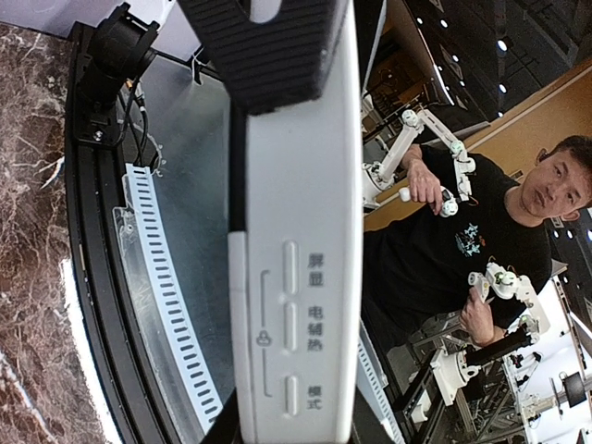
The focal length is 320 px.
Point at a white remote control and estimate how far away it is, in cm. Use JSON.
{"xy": [297, 252], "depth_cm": 5.7}
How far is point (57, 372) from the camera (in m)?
0.210
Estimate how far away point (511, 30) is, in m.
2.835
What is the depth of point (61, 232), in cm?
27.7
